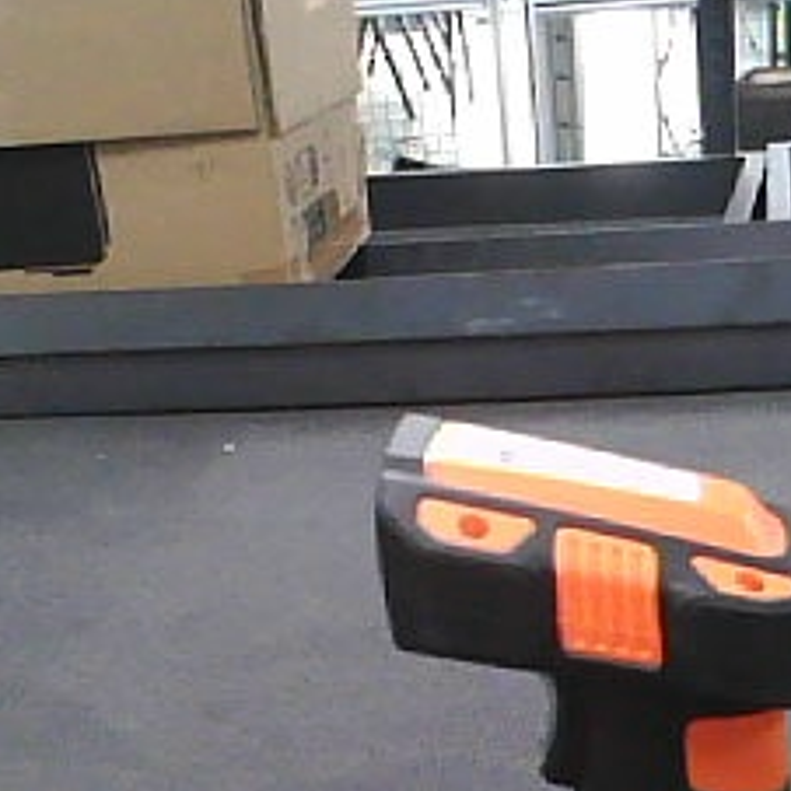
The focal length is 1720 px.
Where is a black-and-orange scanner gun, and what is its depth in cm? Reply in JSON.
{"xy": [680, 603], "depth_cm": 34.5}
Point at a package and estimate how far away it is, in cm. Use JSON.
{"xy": [89, 96], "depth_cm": 102.7}
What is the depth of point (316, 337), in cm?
102.4
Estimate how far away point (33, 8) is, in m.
1.012
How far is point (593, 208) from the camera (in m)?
1.810
